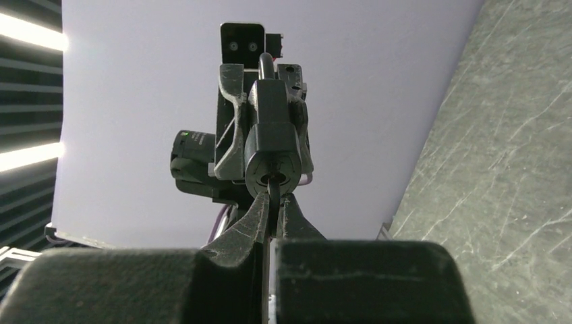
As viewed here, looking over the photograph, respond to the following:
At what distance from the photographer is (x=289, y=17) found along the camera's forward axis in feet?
2.084

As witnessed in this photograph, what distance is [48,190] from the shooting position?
265.7 centimetres

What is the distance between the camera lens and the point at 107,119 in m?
0.723

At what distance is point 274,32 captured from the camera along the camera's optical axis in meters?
0.645

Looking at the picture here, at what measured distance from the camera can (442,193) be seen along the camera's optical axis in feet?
1.932

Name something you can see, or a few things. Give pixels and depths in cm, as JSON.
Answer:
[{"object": "black padlock", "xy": [272, 142], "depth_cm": 13.4}, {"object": "key", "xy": [272, 189], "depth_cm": 13.9}]

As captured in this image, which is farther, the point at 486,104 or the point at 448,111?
the point at 448,111

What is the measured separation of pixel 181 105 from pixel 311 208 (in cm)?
41.5

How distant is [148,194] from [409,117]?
698 millimetres

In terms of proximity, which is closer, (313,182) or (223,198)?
(223,198)

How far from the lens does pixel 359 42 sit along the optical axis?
65.4 centimetres

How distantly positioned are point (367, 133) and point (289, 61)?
0.825ft

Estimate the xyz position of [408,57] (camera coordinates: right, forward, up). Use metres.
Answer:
(0.267, 0.664, 0.236)

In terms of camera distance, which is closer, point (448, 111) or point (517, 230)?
point (517, 230)

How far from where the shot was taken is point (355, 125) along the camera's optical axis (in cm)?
70.7

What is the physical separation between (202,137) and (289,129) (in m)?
0.203

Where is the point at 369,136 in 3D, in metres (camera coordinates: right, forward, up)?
(0.190, 0.714, 0.060)

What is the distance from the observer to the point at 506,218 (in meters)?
0.436
